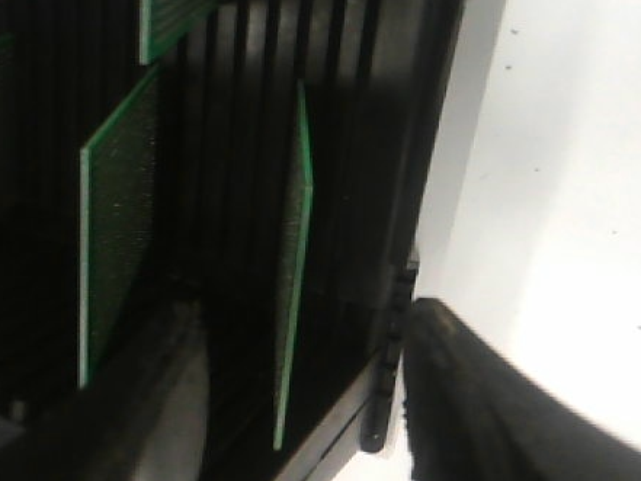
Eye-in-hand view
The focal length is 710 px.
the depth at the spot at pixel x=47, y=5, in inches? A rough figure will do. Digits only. 9
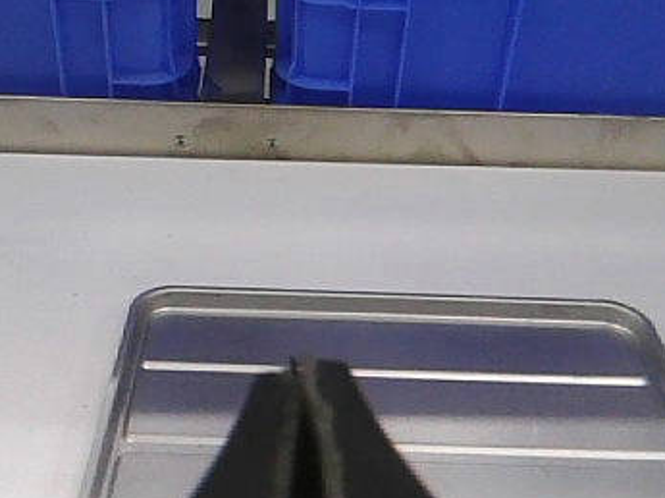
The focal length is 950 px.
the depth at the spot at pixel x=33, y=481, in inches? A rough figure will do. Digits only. 14
